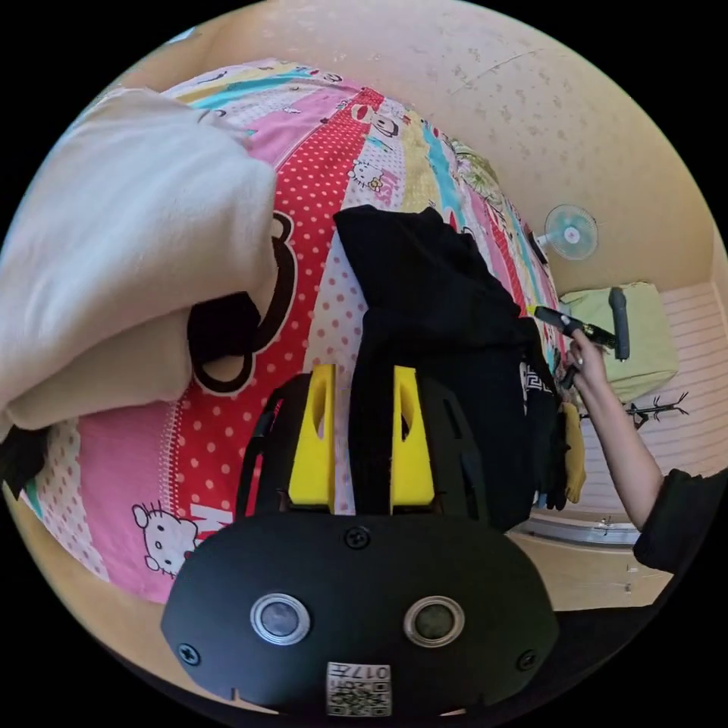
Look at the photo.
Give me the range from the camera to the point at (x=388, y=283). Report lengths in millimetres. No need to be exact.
273 mm.
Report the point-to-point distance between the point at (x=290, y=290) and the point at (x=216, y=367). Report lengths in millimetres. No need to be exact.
114 mm.
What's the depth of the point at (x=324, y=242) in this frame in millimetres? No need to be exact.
247 mm.
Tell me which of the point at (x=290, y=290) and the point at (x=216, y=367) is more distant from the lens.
The point at (x=290, y=290).
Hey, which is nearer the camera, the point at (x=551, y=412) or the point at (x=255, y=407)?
The point at (x=255, y=407).
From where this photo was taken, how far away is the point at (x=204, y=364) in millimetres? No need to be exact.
173 mm.
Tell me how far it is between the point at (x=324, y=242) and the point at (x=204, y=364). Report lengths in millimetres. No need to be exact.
206 mm.
